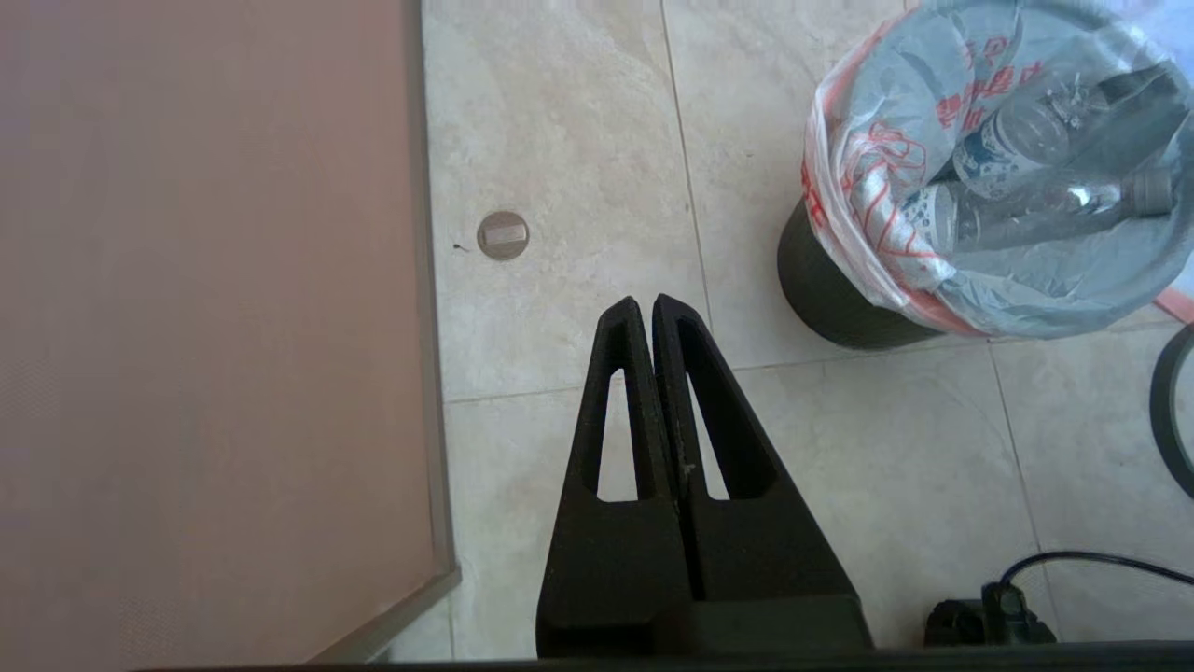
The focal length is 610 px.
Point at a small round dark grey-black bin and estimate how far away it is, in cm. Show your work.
Position in the image: (860, 325)
Edge pixels: (781, 240), (893, 347)
Span in pixels = √((893 − 781)² + (347 − 240)²) = 155 px
Actual span ≈ 15.6 cm
Depth = focal length × actual span ÷ span in pixels = 610 × 15.6 ÷ 155 = 61.4 cm
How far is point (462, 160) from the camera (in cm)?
72.5
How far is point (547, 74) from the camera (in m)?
0.75
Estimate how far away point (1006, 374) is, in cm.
65.8
